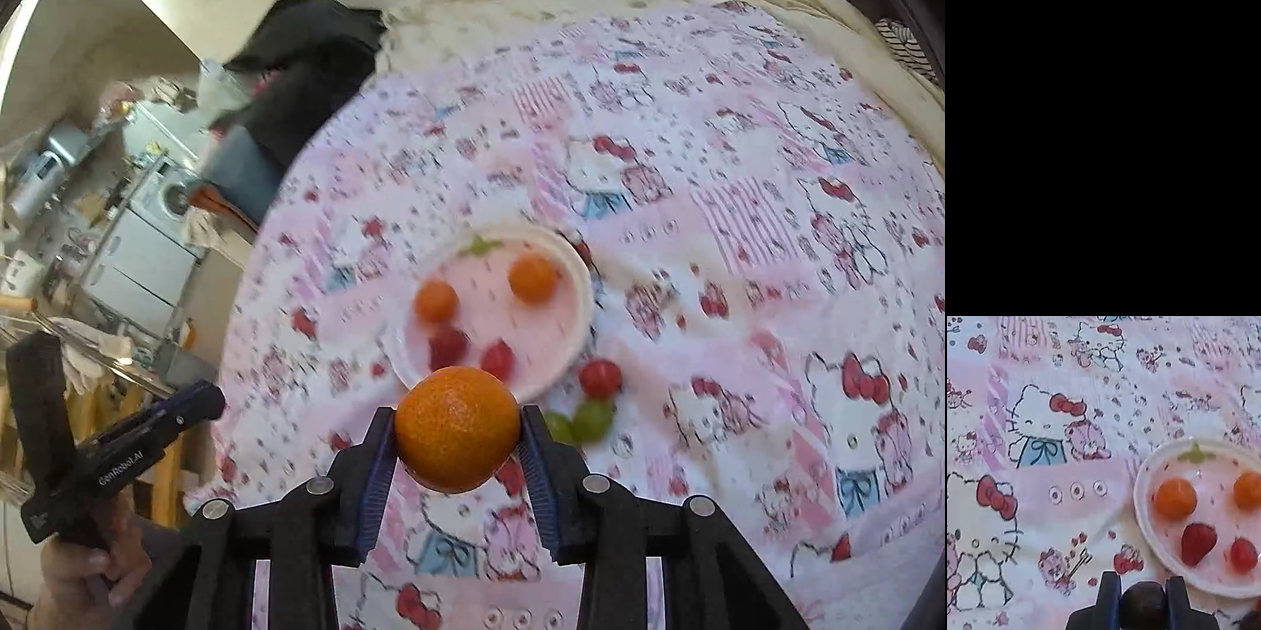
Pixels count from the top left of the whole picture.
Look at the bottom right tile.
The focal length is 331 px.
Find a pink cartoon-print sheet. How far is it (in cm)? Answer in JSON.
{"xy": [1043, 436], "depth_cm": 34.1}
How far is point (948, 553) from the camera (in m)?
0.257
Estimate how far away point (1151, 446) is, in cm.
38.1
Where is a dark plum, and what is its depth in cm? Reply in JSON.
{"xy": [1143, 613], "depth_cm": 10.6}
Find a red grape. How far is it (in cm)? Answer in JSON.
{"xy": [1243, 554], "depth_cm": 31.9}
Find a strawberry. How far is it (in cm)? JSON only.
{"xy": [1197, 543], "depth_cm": 31.3}
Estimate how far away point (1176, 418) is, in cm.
40.6
